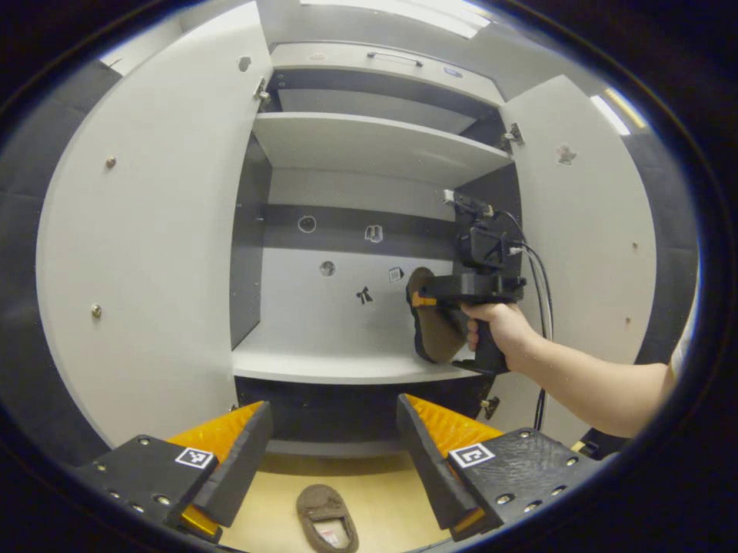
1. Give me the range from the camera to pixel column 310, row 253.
0.547 meters
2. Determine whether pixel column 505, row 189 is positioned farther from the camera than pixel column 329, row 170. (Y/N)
N
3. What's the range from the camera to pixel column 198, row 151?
0.165 meters
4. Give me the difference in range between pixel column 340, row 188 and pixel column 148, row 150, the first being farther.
0.452 meters
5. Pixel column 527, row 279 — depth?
0.353 meters
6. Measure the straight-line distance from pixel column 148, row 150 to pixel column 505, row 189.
0.540 meters
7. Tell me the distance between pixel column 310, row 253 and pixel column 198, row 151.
0.391 meters
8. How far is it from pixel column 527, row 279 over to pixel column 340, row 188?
0.455 meters
